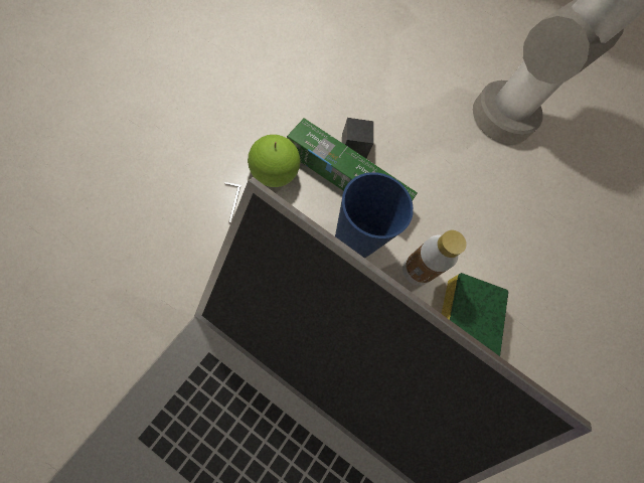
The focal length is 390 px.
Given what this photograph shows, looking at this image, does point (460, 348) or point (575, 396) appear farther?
point (575, 396)

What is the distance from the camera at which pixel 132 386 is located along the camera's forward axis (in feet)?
1.42

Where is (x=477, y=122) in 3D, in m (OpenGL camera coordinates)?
(0.266, 0.204, -0.662)

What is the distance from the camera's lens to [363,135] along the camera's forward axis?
57.3 cm

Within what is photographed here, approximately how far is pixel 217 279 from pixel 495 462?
32.9cm

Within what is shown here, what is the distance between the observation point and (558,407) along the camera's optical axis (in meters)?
0.31

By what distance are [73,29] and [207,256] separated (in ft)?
1.44

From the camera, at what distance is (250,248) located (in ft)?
1.24

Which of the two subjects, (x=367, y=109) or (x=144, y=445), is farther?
(x=367, y=109)

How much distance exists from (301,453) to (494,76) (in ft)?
2.31

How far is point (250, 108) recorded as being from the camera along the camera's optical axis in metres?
0.61

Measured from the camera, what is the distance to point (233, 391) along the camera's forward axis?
1.463 ft

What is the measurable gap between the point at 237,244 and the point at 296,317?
0.311 ft

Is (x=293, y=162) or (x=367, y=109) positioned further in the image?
(x=367, y=109)

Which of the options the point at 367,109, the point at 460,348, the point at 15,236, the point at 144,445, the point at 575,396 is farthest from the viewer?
the point at 367,109

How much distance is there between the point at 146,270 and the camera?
49.2 centimetres

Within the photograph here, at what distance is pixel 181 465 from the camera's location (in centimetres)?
41.2

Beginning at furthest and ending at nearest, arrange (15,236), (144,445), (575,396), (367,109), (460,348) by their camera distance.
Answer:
1. (367,109)
2. (575,396)
3. (15,236)
4. (144,445)
5. (460,348)

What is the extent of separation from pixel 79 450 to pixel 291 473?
22.2cm

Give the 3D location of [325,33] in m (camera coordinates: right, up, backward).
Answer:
(0.006, 0.371, -0.692)

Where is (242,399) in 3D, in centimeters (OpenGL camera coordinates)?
(-9.2, -18.2, -44.4)

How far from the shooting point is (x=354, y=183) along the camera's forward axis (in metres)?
0.47

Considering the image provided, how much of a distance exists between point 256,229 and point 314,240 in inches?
2.40
